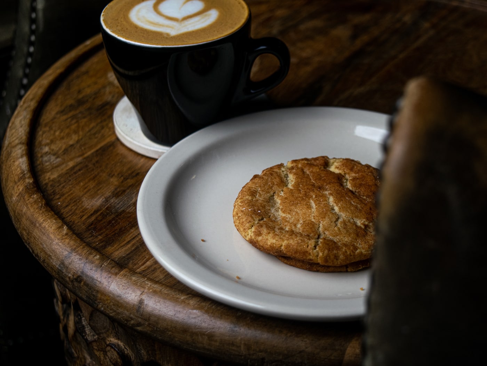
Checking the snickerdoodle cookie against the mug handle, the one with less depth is the snickerdoodle cookie.
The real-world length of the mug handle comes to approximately 0.049 m.
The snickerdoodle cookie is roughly 0.080 m across.
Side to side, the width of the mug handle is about 0.029 m.
